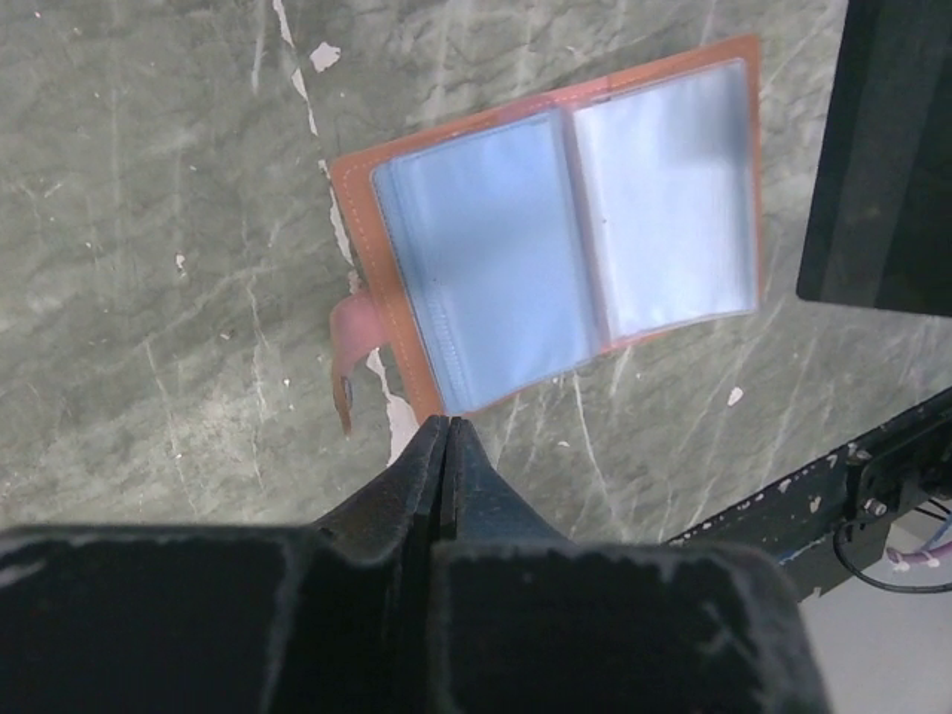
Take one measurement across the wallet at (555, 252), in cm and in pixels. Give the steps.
Actual size: about 10.0 cm
Endpoints: (510, 104), (588, 360)
Size in pixels = sqrt((588 - 510)^2 + (360 - 104)^2) = 268 px
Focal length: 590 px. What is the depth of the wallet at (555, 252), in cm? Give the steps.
Depth = focal length * actual size / size in pixels = 590 * 10.0 / 268 = 22.0 cm
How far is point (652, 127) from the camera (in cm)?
20.8
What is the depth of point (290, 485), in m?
0.21
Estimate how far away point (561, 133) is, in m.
0.20
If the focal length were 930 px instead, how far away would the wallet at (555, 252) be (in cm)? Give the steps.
Depth = focal length * actual size / size in pixels = 930 * 10.0 / 268 = 34.7 cm
